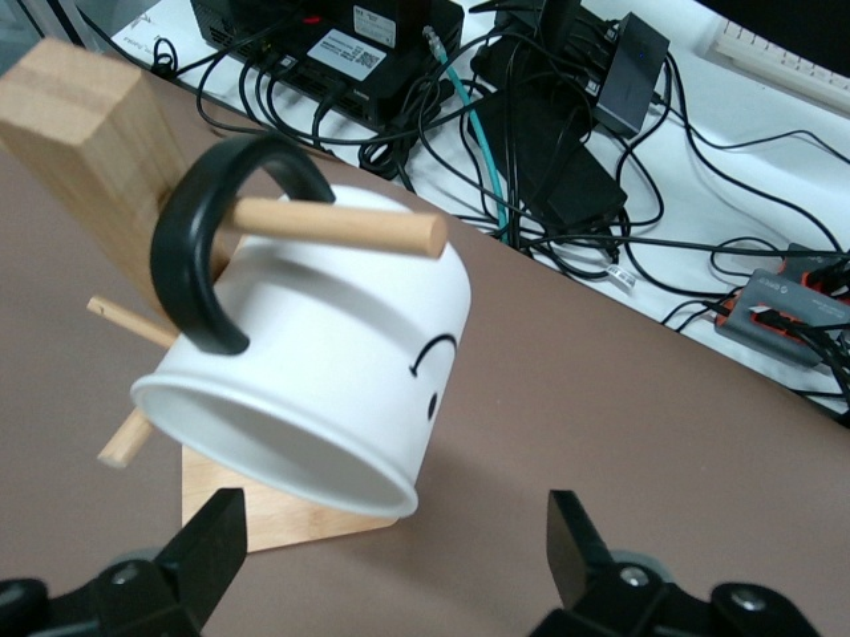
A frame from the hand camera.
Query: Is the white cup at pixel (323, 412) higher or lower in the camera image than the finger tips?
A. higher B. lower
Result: A
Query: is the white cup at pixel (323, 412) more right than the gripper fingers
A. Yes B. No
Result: B
